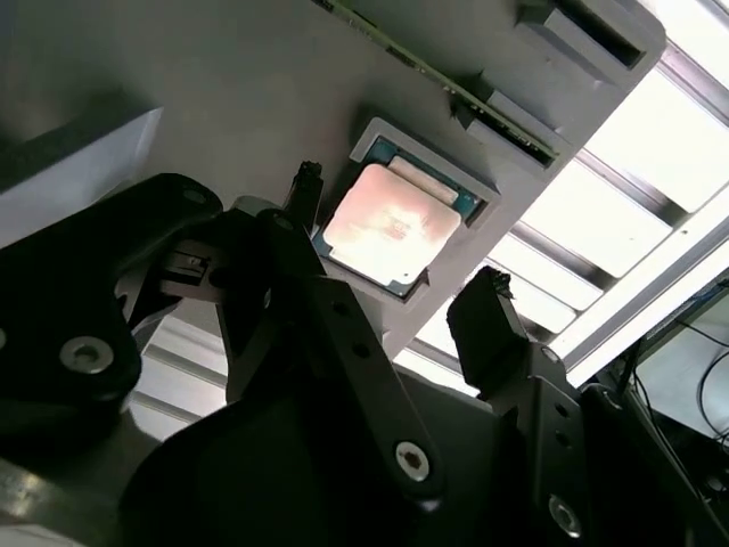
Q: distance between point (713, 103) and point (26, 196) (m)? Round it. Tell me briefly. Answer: The estimated distance from point (26, 196) to point (713, 103) is 0.23 m.
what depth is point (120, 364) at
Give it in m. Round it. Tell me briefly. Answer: From the viewpoint of this photo, point (120, 364) is 0.06 m away.
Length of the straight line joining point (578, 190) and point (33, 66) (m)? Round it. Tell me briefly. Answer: The segment joining point (578, 190) and point (33, 66) has a length of 0.21 m.
